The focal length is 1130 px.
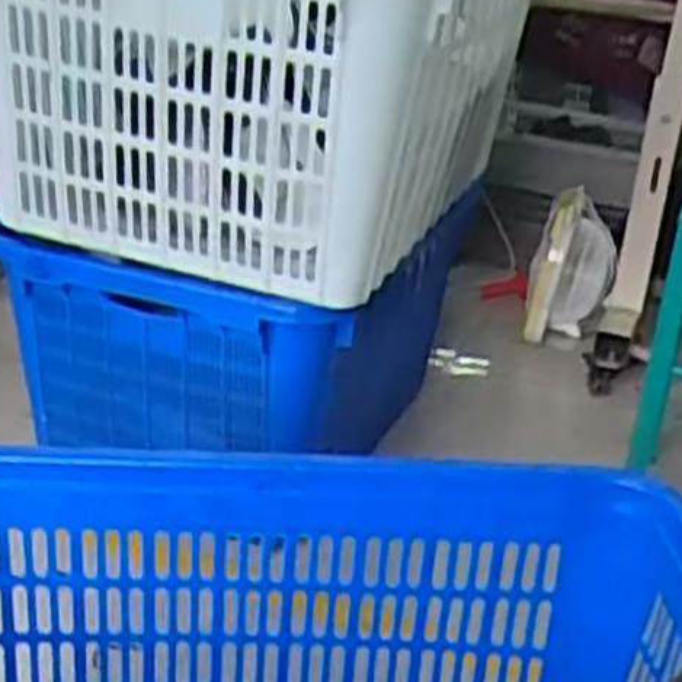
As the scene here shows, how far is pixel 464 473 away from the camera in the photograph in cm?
97.4

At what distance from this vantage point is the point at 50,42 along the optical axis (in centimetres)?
125.9

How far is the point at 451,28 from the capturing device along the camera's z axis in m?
1.297

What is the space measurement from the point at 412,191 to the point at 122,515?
0.736 meters

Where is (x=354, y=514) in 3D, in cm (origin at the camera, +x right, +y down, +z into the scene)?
(1.1, 15.1, 97.5)

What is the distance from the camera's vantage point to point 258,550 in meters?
0.996

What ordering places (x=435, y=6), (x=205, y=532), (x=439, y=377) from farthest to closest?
(x=439, y=377) > (x=435, y=6) > (x=205, y=532)

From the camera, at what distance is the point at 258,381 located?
1390 millimetres

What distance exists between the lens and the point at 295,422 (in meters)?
1.507

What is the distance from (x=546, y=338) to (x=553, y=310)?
0.077 m

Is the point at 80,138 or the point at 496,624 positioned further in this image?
the point at 80,138

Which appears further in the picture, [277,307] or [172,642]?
[277,307]

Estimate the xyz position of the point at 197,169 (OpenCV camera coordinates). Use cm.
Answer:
(-15.8, -18.7, 126.2)

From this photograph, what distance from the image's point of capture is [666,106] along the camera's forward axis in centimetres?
190.7

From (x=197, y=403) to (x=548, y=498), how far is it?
580 millimetres

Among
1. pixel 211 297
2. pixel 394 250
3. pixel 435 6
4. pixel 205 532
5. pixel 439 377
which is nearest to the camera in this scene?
pixel 205 532

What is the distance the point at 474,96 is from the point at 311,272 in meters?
0.323

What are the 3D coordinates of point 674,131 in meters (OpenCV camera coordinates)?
(0.561, -0.350, 1.938)

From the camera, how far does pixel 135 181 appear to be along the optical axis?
130.6 centimetres

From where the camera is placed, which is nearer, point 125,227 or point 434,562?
point 434,562

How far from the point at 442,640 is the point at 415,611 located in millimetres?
43

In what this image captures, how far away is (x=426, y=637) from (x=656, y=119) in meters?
1.178

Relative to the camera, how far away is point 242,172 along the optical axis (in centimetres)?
126.8
